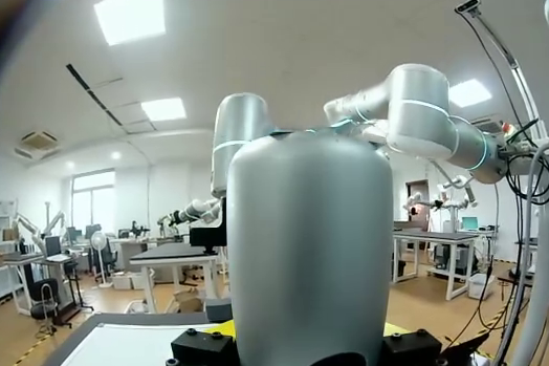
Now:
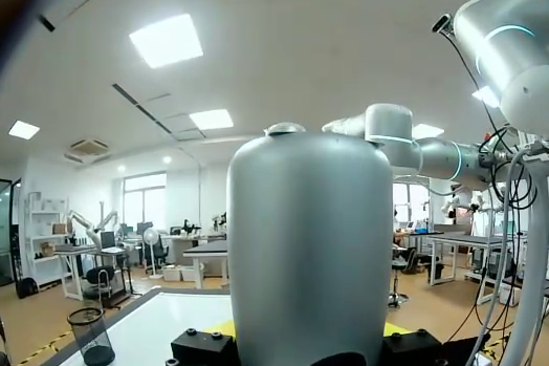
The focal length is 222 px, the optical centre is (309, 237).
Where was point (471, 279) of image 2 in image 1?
[435, 275]
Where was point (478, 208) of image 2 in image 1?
[441, 204]
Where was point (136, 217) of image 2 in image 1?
[84, 220]
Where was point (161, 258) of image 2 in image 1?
[110, 264]
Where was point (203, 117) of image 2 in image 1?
[155, 107]
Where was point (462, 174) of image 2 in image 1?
[484, 164]
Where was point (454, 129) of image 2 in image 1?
hidden
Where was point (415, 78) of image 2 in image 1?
[386, 72]
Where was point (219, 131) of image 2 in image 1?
[171, 123]
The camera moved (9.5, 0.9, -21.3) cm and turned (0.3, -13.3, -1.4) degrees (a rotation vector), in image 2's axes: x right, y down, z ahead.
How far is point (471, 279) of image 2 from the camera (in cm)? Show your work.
Same point in image 1: (435, 275)
Lens distortion: too large to triangulate
Depth by eye ≈ 297.3 cm
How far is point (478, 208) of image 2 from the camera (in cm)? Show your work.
Same point in image 1: (441, 204)
Lens distortion: too large to triangulate
Depth by eye ≈ 241.1 cm
